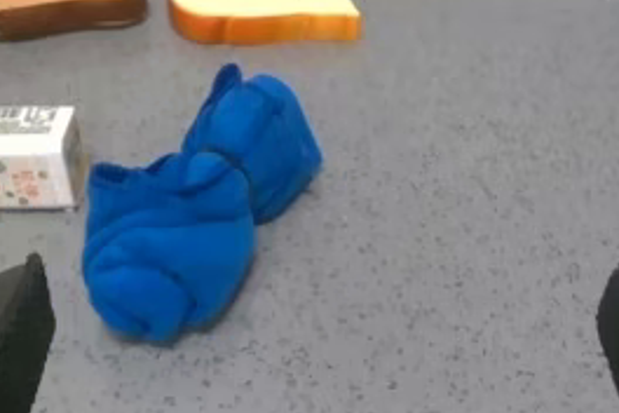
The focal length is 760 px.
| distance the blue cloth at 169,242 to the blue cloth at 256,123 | 9.1 cm. |
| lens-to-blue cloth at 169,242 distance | 31.9 cm. |
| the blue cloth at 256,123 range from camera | 37.3 cm. |
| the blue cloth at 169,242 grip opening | 7.4 cm. |
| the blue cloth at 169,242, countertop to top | 5.8 cm. |
